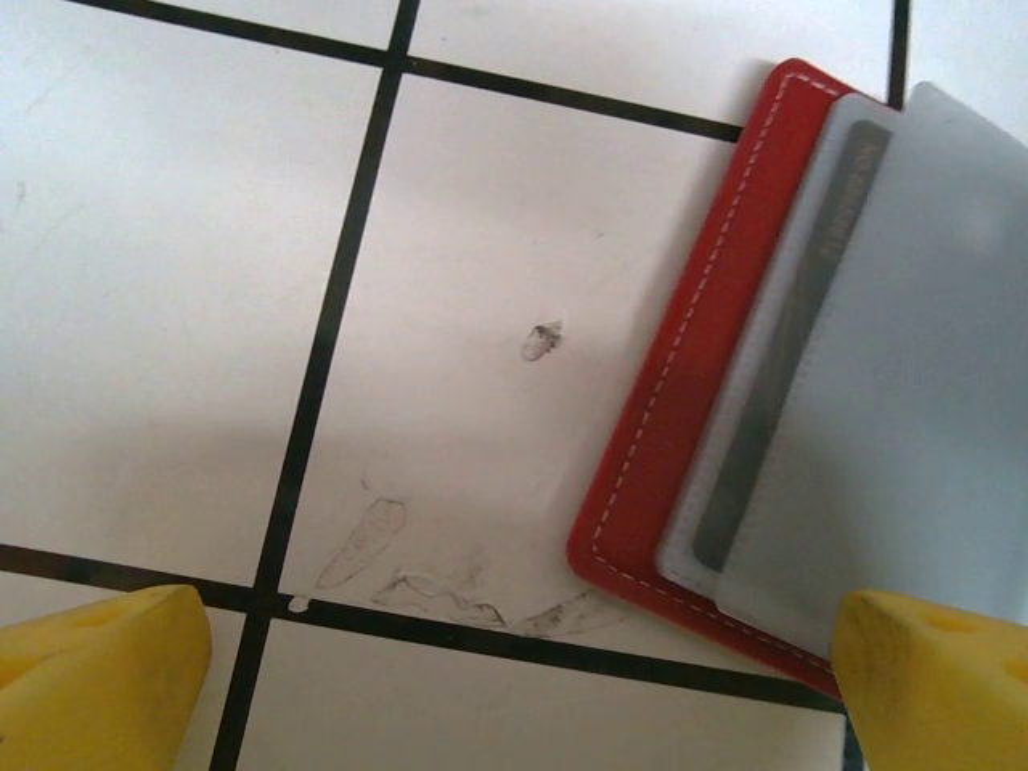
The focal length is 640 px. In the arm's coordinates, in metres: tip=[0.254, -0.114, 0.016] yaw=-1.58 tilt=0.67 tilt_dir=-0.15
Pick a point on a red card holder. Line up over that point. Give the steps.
Red card holder: pixel (644, 466)
Spot straight below the gripper: (512, 611)
Offset right in the image ≈ 0.021 m
Offset up in the image ≈ 0.023 m
Image right, in the arm's axes = (cos(yaw), sin(yaw)) = (cos(-1.58), sin(-1.58)) = (-0.009, -1.000)
Image up, in the arm's axes = (-sin(yaw), cos(yaw)) = (1.000, -0.009)
Move = offset right × image right + offset up × image up = 0.021 × (-0.009, -1.000) + 0.023 × (1.000, -0.009) = (0.023, -0.021) m
Target = tip + move = (0.254, -0.114) + (0.023, -0.021) = (0.277, -0.135) m
Distance to move = √(0.023² + (-0.021)²) = 0.031 m
Lined up before moving (within 0.02 m)? 0.031 ≥ 0.02, so no
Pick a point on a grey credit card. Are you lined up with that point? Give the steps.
Grey credit card: pixel (864, 143)
Spot straight below the gripper: (512, 611)
Offset right in the image ≈ 0.064 m
Offset up in the image ≈ 0.083 m
Image right, in the arm's axes = (cos(yaw), sin(yaw)) = (cos(-1.58), sin(-1.58)) = (-0.009, -1.000)
Image up, in the arm's axes = (-sin(yaw), cos(yaw)) = (1.000, -0.009)
Move = offset right × image right + offset up × image up = 0.064 × (-0.009, -1.000) + 0.083 × (1.000, -0.009) = (0.082, -0.065) m
Target = tip + move = (0.254, -0.114) + (0.082, -0.065) = (0.336, -0.179) m
Distance to move = √(0.082² + (-0.065)²) = 0.105 m
Lined up (within 0.02 m)? 0.105 ≥ 0.02, so no
